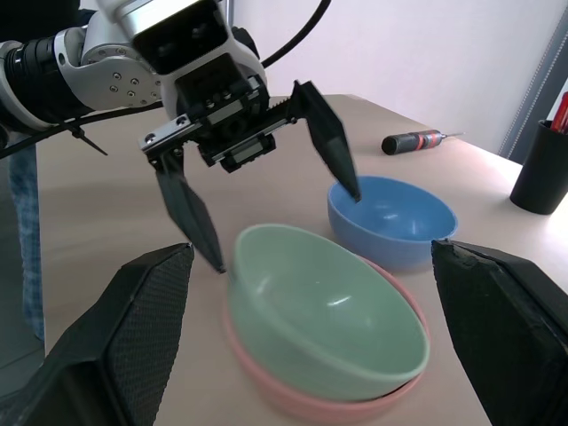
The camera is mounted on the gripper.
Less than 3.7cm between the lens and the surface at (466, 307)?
no
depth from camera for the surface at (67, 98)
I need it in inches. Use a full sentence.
Along the camera's viewing axis, the surface at (67, 98) is 10.2in out.
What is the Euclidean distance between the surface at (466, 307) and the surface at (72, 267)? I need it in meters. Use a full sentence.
distance from the surface at (466, 307) to the surface at (72, 267) is roughly 0.316m
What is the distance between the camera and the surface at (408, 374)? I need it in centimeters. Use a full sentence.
In camera coordinates, the surface at (408, 374) has a depth of 19.3cm.
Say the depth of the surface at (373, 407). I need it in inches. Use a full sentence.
In camera coordinates, the surface at (373, 407) has a depth of 8.1in.
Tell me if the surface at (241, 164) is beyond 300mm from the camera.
no
